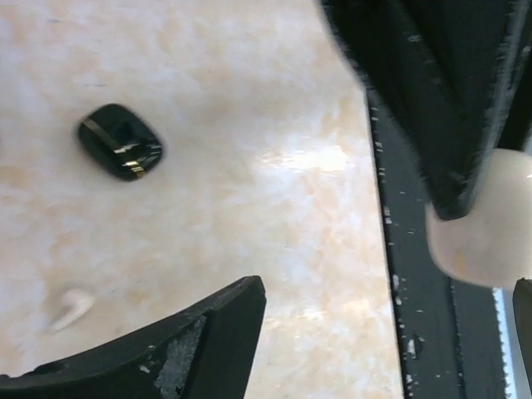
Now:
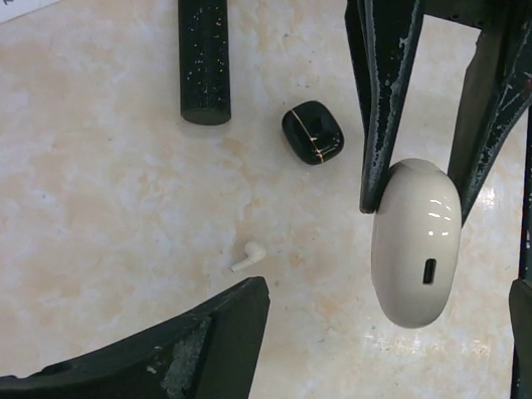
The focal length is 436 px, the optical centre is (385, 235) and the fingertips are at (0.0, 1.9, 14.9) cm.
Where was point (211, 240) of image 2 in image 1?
[11, 301]
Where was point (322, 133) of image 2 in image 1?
[136, 140]
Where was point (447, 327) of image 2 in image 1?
[326, 323]
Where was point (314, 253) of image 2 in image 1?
[157, 284]
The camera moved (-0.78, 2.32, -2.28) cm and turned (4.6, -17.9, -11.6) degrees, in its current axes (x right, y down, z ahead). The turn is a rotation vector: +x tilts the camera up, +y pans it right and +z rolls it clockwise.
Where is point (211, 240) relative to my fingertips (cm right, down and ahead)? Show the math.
In image 1: (11, 301)
Lens distortion: small
With the camera's turn undone = (11, 301) rotated by (-4.6, 17.9, 11.6) degrees = (193, 271)
Disparity in y = 271 - 240 = 31 px
Pixels from centre = 271 - 235 = 36 px
Depth = (focal length * move down - pixels from centre * move ahead) / disparity = (436 * 2.32 - 36 * (-2.28)) / 31 = (1011.52 - (-82.08)) / 31 = 1093.6 / 31 = 35.3 cm
Right of the camera = (x - centre x) * depth / focal length = (211 - 385) * 35.3 / 436 = -14.1 cm
Down from the camera = (y - centre y) * depth / focal length = (240 - 235) * 35.3 / 436 = 0.4 cm
From the fingertips = (right, down, depth) - fingertips = (-14.1, 0.4, 35.3) - (0.0, 1.9, 14.9) = (-14.1, -1.5, 20.4) cm
Would the fingertips close on that exact spot? no
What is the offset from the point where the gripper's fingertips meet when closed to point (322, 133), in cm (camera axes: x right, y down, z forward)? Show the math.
In image 1: (136, 140)
Lens distortion: small
With the camera's turn undone = (136, 140) rotated by (-4.6, 17.9, 11.6) degrees = (312, 155)
Disparity in y = 155 - 133 = 22 px
Pixels from centre = 155 - 235 = -80 px
Depth = (focal length * move down - pixels from centre * move ahead) / disparity = (436 * 2.32 - (-80) * (-2.28)) / 22 = (1011.52 - 182.4) / 22 = 829.12 / 22 = 37.7 cm
Right of the camera = (x - centre x) * depth / focal length = (322 - 385) * 37.7 / 436 = -5.4 cm
Down from the camera = (y - centre y) * depth / focal length = (133 - 235) * 37.7 / 436 = -8.8 cm
From the fingertips = (right, down, depth) - fingertips = (-5.4, -8.8, 37.7) - (0.0, 1.9, 14.9) = (-5.4, -10.7, 22.8) cm
Would the fingertips close on that exact spot? no
